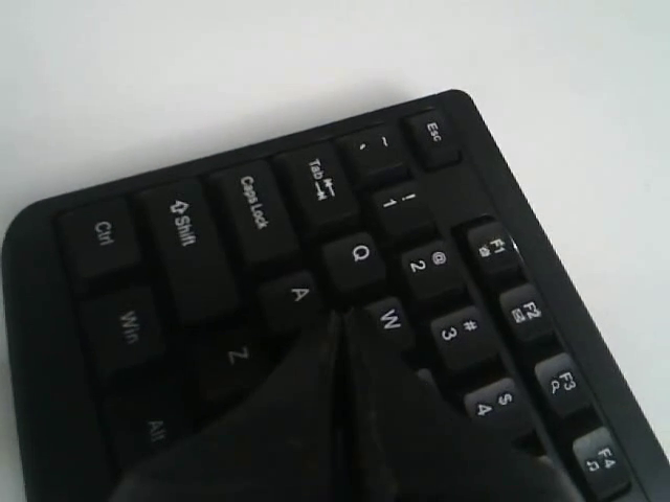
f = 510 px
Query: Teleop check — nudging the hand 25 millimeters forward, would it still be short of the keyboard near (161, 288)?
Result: No
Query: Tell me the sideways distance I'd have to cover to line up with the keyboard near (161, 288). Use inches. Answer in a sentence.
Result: Seen from the wrist camera, the keyboard near (161, 288) is offset from the fingertips by 1.7 inches left.
